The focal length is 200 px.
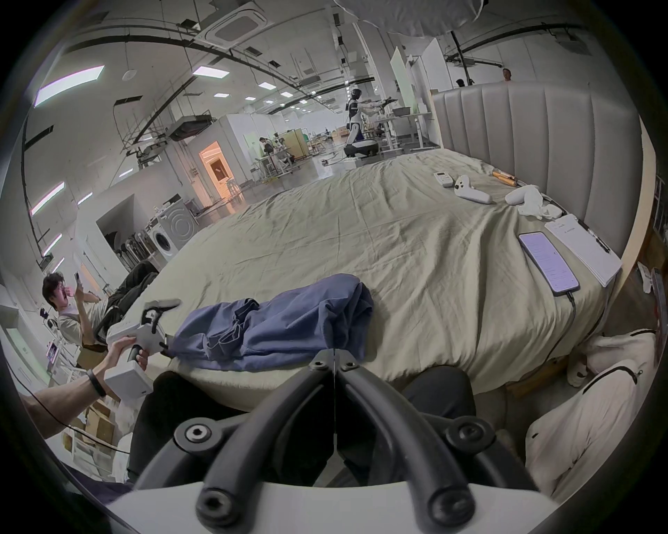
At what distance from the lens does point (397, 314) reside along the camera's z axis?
0.28 m

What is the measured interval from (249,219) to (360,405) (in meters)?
1.03

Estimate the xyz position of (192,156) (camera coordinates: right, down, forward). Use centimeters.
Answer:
(-569.4, -441.5, 575.3)

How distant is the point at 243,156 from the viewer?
591.2cm

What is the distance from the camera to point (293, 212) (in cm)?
77.6

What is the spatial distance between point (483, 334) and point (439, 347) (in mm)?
66

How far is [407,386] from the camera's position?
206 mm

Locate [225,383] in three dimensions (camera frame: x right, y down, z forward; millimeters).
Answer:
(-190, 204, 274)

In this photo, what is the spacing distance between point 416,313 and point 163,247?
3426 mm

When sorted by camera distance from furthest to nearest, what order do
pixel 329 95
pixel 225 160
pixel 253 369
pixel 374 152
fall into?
pixel 225 160
pixel 329 95
pixel 374 152
pixel 253 369

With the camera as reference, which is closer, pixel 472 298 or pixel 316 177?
pixel 472 298

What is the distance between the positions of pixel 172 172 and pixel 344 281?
8.92 metres

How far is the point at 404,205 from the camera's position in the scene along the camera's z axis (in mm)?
525

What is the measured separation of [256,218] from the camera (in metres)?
0.91

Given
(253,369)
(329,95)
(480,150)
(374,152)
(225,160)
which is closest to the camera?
(253,369)

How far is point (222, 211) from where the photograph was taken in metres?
4.78

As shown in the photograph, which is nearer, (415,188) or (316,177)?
(415,188)

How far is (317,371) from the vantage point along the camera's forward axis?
8.3cm

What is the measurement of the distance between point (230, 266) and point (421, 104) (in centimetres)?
393.8

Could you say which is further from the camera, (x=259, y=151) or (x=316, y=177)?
(x=259, y=151)

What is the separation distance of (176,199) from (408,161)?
8.22 metres

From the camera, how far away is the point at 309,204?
2.563 ft

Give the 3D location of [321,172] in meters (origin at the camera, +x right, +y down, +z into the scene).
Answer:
(-0.262, -2.013, 3.899)
